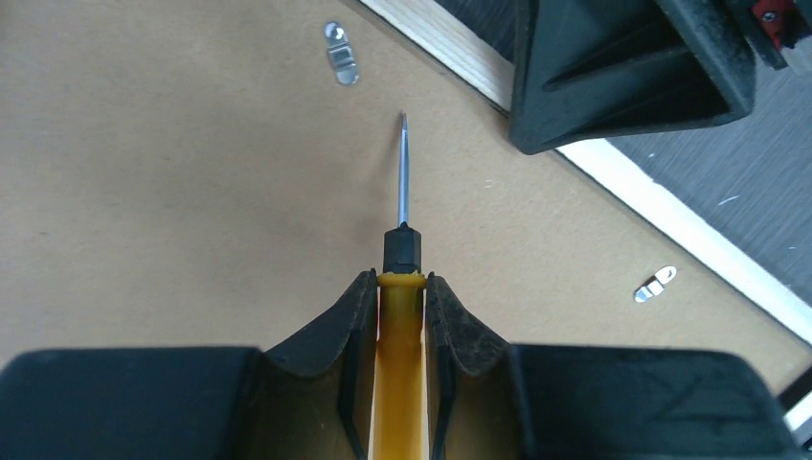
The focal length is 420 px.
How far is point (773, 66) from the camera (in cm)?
9.5
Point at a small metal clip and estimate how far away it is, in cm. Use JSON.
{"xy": [652, 287], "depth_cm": 20.3}
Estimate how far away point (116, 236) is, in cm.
17.0
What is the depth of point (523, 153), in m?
0.174
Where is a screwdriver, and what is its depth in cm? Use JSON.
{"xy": [401, 282], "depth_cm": 13.7}
